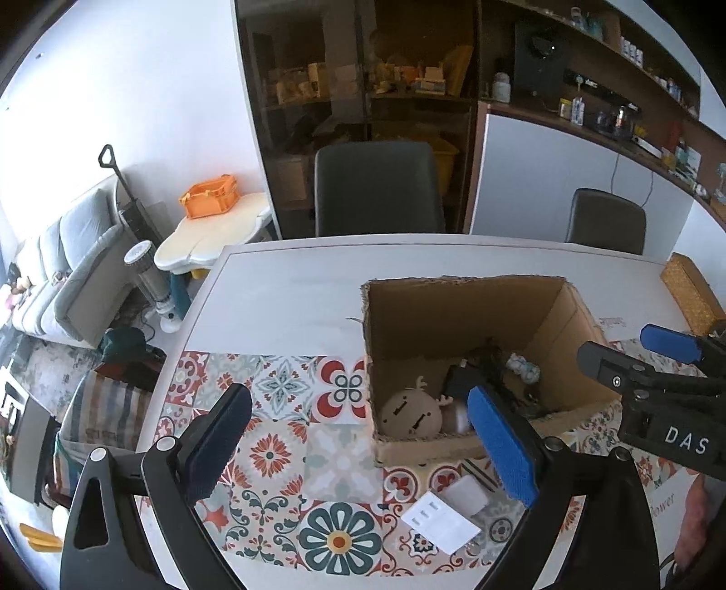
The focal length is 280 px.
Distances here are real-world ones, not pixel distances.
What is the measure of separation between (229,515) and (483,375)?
366 millimetres

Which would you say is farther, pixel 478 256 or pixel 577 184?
pixel 577 184

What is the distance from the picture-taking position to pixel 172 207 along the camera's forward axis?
57.52 inches

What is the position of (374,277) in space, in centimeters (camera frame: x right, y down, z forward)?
(2.5, -5.6, 49.8)

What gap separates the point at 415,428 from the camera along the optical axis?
0.901 feet

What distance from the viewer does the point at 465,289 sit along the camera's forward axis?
0.266 meters

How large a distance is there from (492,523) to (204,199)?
1.592 m

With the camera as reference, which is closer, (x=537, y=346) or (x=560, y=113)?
(x=537, y=346)

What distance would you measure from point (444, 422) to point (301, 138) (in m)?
1.102

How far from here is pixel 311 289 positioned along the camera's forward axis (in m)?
0.489

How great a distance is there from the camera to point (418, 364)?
1.189 ft

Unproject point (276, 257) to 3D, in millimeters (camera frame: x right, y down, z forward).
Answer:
(-175, -108, 562)

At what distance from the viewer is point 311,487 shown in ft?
0.891

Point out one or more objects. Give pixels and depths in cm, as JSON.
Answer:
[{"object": "toy", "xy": [409, 415], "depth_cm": 28.0}, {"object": "flat white box", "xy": [440, 522], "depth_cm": 21.5}]

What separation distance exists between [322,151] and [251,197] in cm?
79.8

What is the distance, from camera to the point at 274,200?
1125mm

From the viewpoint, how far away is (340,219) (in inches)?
33.12

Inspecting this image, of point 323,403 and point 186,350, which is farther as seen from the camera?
point 186,350
